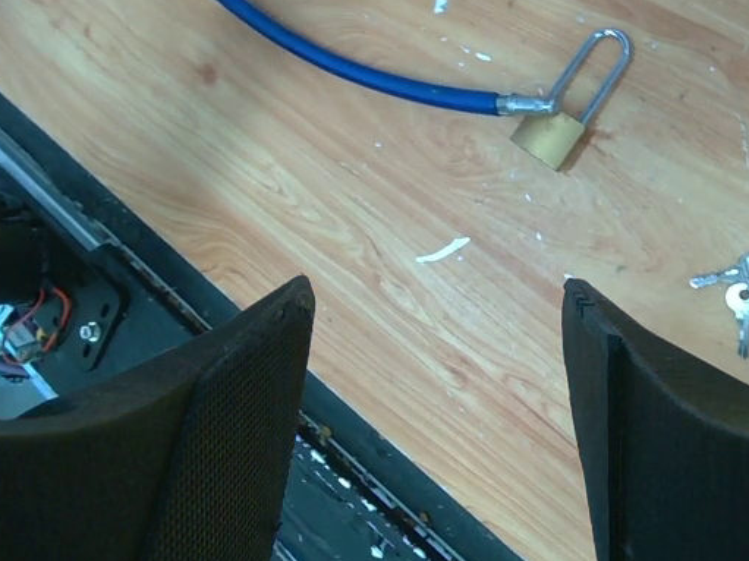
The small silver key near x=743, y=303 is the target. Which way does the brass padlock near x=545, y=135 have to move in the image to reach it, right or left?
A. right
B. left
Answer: A. right
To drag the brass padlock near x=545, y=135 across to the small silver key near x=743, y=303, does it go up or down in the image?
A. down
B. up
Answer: A. down
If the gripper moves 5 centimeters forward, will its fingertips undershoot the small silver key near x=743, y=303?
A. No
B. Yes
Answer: B. Yes
